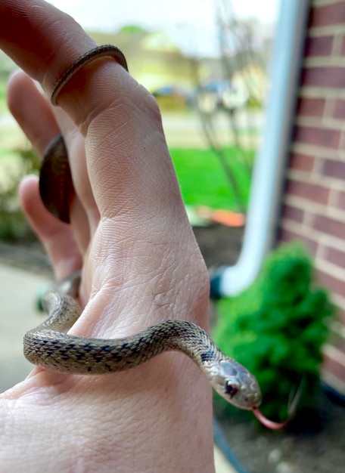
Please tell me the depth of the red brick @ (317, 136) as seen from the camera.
I'd say 211.2 centimetres.
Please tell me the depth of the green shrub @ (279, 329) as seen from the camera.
I'd say 187.4 centimetres.
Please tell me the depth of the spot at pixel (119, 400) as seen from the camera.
I'd say 116.0 centimetres.
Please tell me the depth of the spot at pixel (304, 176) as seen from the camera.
I'd say 217.2 centimetres.
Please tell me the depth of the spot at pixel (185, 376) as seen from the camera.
I'd say 124.7 centimetres.
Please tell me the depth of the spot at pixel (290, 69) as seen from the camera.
I'd say 213.6 centimetres.
